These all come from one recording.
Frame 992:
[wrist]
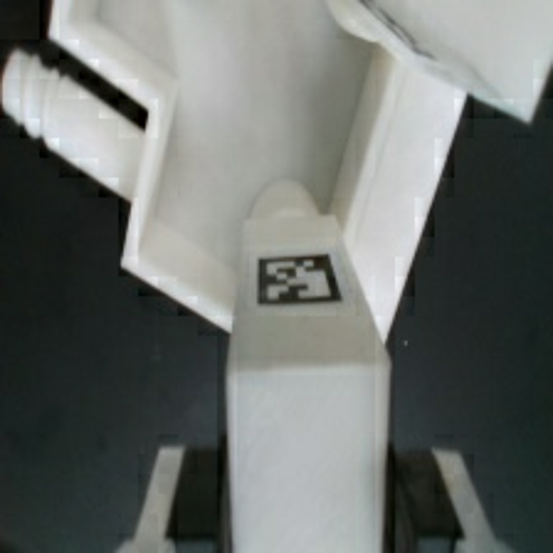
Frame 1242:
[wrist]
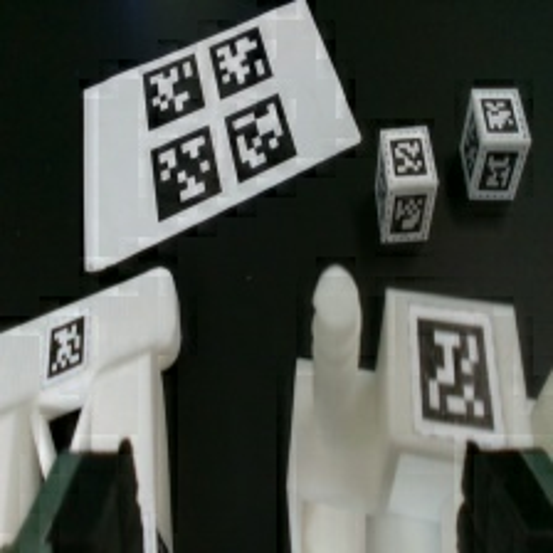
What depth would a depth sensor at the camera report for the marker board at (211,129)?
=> ~31.7 centimeters
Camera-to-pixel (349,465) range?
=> ~13.7 centimeters
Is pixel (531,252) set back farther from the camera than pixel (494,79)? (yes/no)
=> no
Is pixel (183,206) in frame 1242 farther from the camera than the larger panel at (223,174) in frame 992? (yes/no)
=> yes
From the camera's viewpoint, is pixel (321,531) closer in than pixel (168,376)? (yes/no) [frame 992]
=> yes
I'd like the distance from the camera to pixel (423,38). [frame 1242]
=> ~34.3 centimeters
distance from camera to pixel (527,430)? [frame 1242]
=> ~10.8 centimeters
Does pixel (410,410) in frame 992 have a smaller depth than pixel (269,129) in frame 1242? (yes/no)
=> yes
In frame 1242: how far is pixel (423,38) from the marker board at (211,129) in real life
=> ~19.0 centimeters
